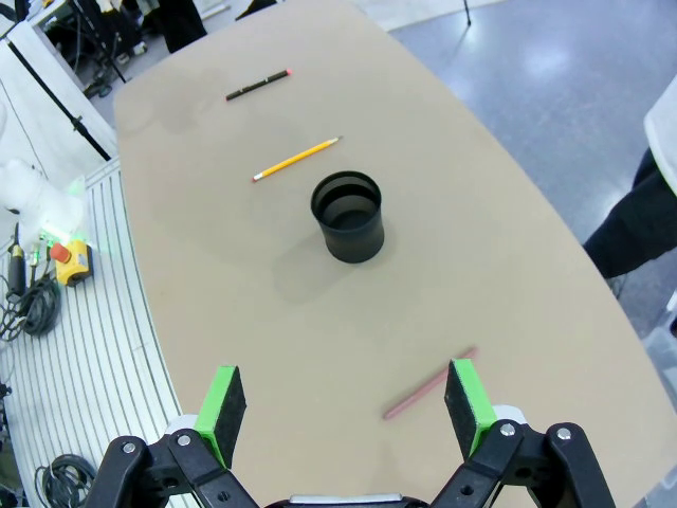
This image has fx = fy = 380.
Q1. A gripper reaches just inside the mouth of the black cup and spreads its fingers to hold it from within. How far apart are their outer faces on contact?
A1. 75 mm

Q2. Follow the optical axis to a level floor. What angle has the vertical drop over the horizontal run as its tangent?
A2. 66 degrees

